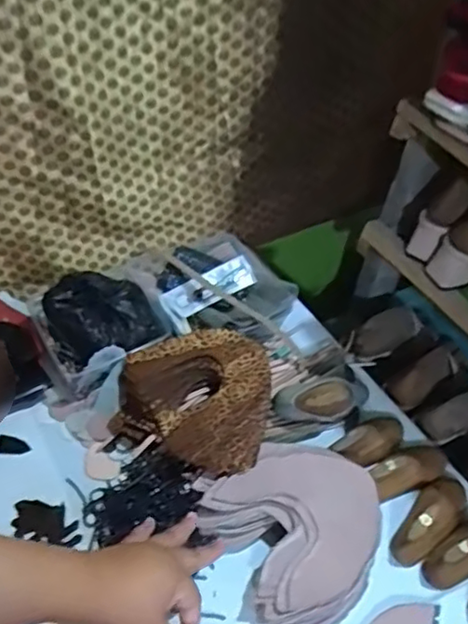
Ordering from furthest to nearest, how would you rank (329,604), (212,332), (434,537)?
(212,332) > (434,537) > (329,604)

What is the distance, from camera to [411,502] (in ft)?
2.542

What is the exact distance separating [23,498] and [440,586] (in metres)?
0.489

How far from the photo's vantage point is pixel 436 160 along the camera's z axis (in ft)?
3.133

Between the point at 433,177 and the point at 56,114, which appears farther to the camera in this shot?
the point at 433,177

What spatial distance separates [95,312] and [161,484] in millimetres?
244

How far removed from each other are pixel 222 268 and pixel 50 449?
37.1 centimetres

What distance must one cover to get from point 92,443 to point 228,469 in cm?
18.1

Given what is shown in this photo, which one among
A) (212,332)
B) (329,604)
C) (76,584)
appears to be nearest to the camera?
(76,584)

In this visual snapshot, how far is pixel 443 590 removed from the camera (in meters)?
0.693

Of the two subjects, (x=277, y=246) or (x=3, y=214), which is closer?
(x=3, y=214)

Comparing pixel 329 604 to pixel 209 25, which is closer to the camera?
pixel 329 604

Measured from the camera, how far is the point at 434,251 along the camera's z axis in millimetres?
902

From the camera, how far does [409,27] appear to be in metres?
1.003

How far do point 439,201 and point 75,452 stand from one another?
0.613 metres

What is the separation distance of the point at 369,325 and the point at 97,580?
2.212 feet

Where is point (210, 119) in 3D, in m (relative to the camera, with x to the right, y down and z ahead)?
(-0.037, -0.284, 0.919)

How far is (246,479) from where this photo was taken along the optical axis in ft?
2.317

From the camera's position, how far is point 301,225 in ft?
4.009

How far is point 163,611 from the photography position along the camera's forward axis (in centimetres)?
49.0

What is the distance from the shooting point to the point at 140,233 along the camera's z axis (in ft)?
3.264

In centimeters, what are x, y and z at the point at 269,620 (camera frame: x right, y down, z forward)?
(3.5, 31.4, 60.8)

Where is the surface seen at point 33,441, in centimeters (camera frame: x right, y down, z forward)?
(-25.6, 16.6, 75.2)
